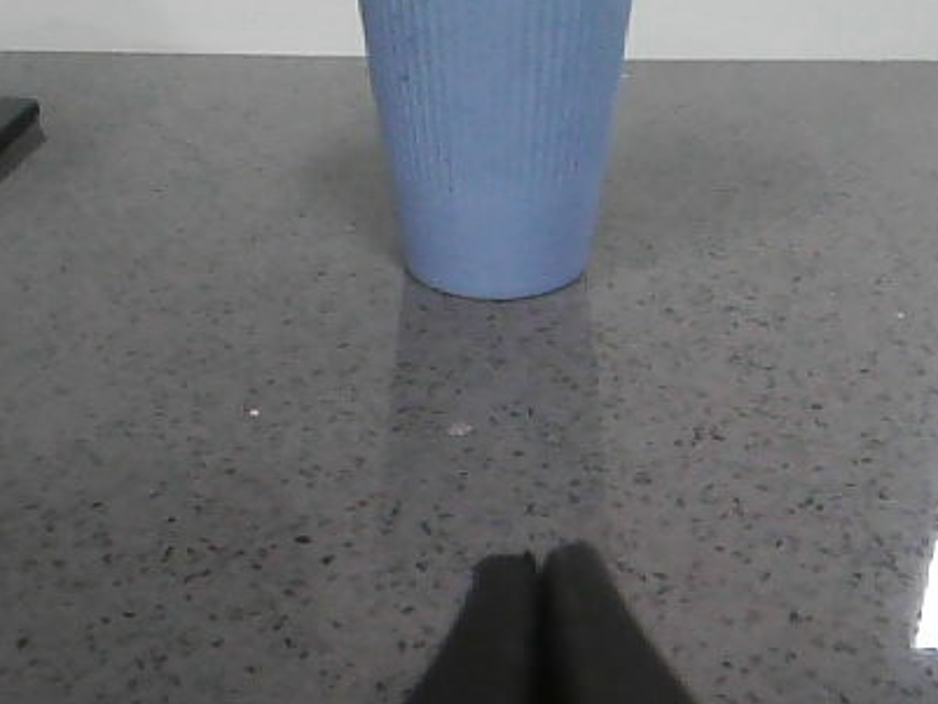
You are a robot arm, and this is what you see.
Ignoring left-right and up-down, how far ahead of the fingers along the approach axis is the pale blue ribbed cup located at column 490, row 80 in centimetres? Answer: 19.6 cm
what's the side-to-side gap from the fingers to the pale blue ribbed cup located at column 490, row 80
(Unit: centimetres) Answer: left by 1.6 cm
